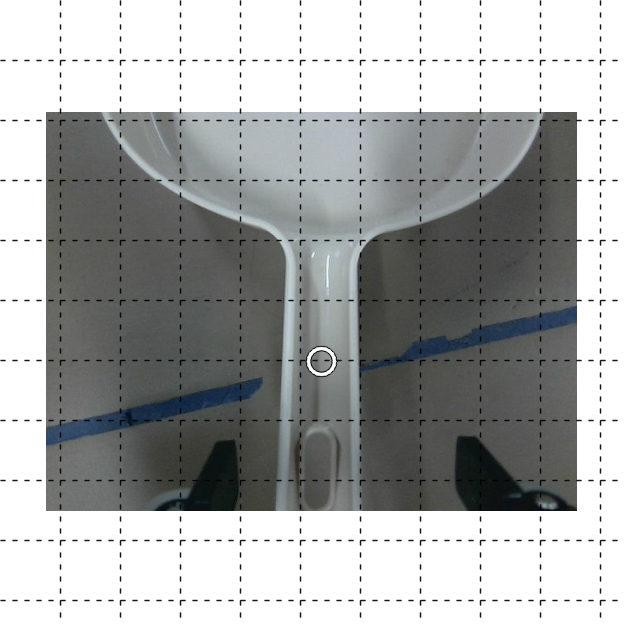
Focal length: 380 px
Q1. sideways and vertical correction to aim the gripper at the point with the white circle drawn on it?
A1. 0.4 in to the left, 1.5 in up

